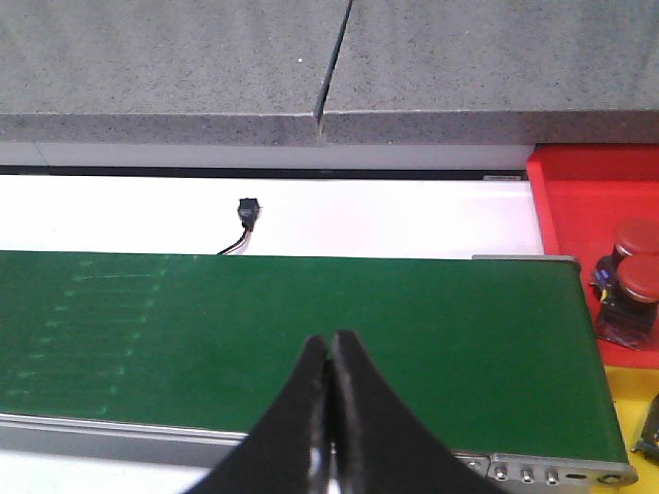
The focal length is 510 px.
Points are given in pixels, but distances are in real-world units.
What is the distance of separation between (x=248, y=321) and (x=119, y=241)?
0.249 metres

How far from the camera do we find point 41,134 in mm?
595

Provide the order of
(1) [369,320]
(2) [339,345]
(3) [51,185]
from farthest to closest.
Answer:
(3) [51,185] → (1) [369,320] → (2) [339,345]

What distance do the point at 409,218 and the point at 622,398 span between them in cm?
24.4

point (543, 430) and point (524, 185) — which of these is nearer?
point (543, 430)

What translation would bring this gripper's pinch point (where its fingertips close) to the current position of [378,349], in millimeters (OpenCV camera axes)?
(33, 48, 237)

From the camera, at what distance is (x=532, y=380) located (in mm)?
327

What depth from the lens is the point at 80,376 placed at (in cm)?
36.6

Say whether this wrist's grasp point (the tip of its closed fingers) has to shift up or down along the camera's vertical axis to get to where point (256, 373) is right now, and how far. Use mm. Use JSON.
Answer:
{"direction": "down", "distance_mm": 63}

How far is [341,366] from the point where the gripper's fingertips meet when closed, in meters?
0.023

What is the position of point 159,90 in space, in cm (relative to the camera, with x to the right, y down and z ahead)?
(-18.9, -16.4, 57.5)

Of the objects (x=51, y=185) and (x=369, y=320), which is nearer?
(x=369, y=320)

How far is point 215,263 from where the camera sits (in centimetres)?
42.3

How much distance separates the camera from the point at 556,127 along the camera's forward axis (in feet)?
1.595

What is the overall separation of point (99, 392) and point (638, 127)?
0.507 m

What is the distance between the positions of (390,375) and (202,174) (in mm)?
378

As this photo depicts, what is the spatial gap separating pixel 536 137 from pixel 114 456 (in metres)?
0.463

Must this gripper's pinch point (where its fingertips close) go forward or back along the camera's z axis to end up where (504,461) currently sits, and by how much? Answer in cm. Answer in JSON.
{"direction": "forward", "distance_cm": 18.0}

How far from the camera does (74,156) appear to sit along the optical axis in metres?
0.630

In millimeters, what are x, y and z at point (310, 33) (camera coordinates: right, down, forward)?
(-20, -250, 632)

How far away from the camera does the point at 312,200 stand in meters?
0.566

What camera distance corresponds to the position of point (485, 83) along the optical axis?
51.5cm

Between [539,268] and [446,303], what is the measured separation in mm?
77

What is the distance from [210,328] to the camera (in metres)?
0.380

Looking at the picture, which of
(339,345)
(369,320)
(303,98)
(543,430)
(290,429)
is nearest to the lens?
(290,429)

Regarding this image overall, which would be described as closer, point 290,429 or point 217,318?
point 290,429

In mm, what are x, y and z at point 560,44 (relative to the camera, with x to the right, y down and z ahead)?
(252, -205, 552)
